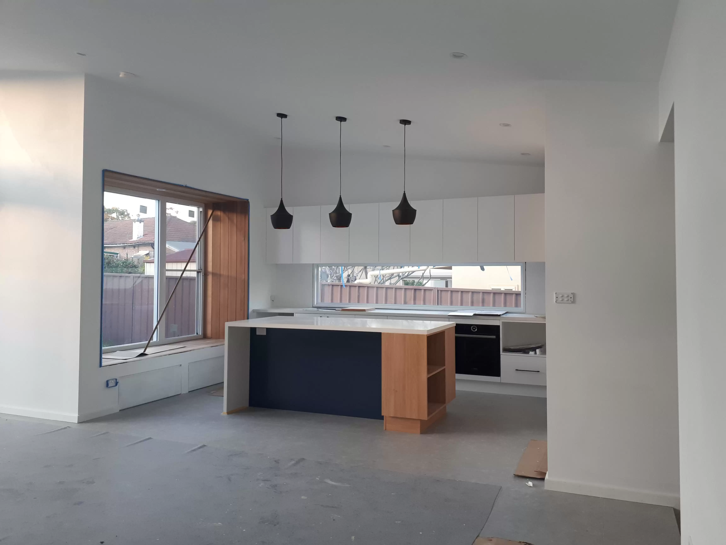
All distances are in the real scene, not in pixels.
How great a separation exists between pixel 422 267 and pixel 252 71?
367cm

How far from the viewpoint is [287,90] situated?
4.66 meters

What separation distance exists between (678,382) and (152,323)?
5.47m

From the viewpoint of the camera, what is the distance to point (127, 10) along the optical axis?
3.40 m

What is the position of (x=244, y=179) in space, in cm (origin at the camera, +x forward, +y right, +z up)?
(704, -152, 120)

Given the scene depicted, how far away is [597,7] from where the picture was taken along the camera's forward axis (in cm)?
252

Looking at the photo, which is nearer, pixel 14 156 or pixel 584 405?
pixel 584 405

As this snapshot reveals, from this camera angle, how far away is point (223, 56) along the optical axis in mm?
4023

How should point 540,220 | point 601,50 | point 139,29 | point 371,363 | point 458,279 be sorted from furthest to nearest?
point 458,279
point 540,220
point 371,363
point 139,29
point 601,50

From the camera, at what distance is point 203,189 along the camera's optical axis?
630cm

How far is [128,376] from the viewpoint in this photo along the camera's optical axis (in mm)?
5352

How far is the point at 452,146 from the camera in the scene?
597cm

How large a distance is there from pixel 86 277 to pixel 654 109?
4.62 metres

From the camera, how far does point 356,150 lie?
6.99 metres

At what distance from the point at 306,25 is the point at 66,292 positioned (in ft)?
10.8

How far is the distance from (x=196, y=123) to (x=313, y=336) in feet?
9.39

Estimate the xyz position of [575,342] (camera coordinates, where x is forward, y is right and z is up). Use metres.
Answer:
(3.38, 1.31, -0.43)

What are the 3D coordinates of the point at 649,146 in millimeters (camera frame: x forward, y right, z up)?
(3250, 1700, 745)

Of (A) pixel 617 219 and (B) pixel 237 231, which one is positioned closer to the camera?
(A) pixel 617 219

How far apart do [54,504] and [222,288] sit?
4.23m

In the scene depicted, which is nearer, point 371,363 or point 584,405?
point 584,405

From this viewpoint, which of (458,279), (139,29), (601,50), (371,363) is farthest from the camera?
(458,279)

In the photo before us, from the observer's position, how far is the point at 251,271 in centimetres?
718
